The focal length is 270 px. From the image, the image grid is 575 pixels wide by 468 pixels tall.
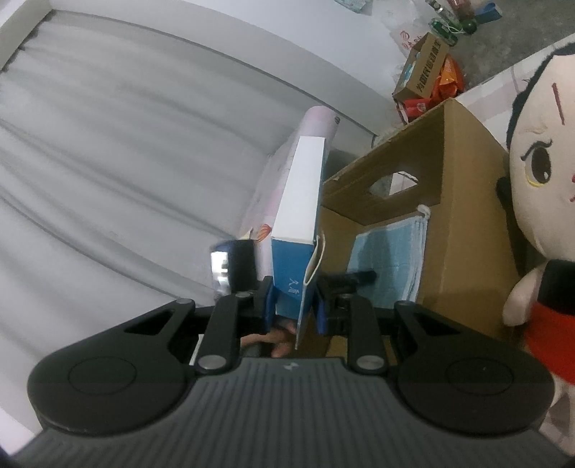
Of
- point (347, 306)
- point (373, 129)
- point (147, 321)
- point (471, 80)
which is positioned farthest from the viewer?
point (373, 129)

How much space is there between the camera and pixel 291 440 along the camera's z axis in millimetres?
34

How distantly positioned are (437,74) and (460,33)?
1.189 feet

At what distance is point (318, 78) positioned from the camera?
44.38 inches

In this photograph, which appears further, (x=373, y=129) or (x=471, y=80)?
(x=373, y=129)

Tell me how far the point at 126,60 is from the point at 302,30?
3.100ft

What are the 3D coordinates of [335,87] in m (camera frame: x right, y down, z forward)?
(0.227, -0.636, 1.144)

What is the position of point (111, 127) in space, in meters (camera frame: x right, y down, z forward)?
(-0.871, -0.464, 1.053)

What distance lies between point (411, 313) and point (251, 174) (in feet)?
4.053

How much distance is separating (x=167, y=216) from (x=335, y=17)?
4.225ft

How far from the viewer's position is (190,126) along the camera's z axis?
46.52 inches

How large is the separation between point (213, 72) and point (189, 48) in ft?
0.736

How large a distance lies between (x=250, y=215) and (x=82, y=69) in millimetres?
1312

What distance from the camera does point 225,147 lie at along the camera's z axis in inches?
48.54

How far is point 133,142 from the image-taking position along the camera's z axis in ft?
3.578

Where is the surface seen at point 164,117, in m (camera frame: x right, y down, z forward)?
(-0.604, -0.507, 1.141)

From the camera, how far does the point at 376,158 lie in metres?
0.289

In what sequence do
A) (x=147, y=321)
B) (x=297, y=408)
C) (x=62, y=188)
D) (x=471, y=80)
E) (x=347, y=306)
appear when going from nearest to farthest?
(x=297, y=408) → (x=147, y=321) → (x=347, y=306) → (x=471, y=80) → (x=62, y=188)

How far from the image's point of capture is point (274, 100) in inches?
48.38

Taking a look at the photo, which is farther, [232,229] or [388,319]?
[232,229]

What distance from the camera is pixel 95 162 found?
1024 mm

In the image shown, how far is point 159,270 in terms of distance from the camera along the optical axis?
104.4 cm

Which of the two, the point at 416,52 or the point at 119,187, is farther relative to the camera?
the point at 119,187
